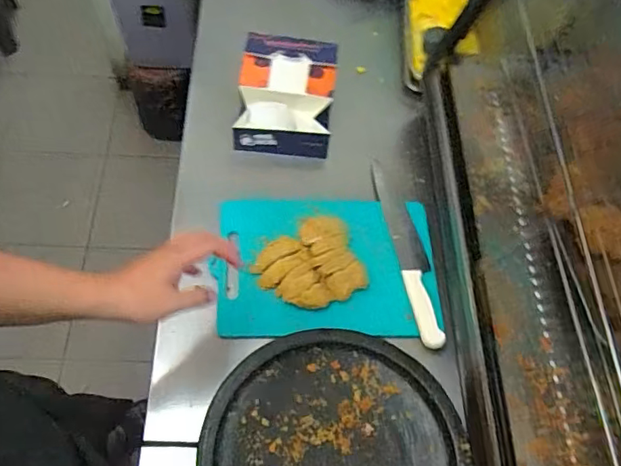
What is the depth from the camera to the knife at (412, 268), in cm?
89.5
